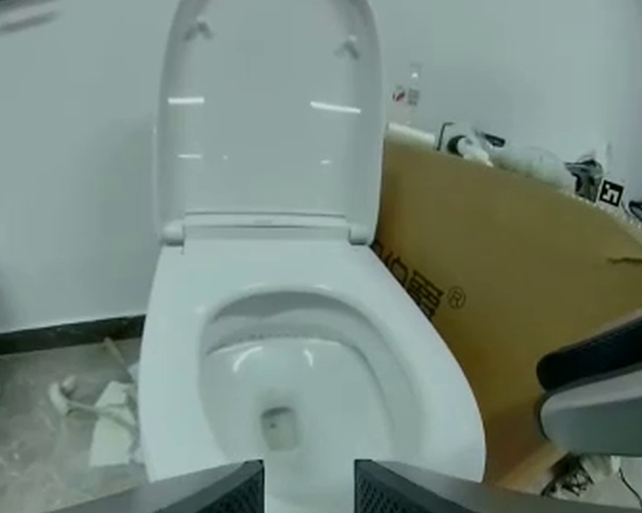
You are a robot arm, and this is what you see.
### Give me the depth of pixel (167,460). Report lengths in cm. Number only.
15

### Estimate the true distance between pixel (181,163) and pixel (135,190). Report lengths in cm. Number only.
32

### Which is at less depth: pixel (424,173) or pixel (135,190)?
pixel (424,173)

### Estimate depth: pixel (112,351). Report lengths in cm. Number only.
74

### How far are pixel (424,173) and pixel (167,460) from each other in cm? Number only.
51

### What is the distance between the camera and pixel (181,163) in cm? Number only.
45

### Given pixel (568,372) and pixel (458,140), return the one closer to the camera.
pixel (568,372)

